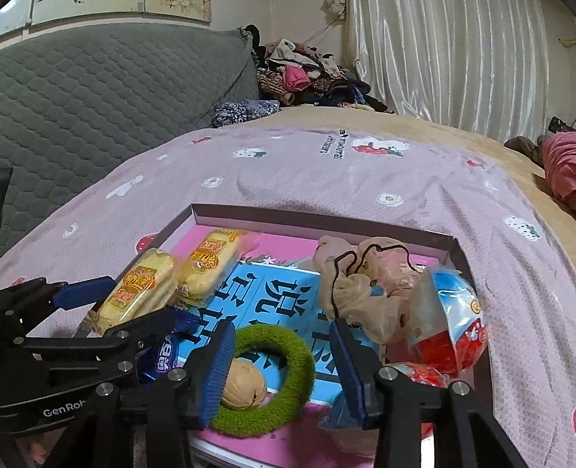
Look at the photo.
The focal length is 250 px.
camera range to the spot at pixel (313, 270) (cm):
23.0
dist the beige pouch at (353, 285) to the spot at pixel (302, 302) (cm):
6.1
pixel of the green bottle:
not found
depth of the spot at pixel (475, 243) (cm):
23.9
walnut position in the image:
(244, 384)
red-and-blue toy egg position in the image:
(448, 322)
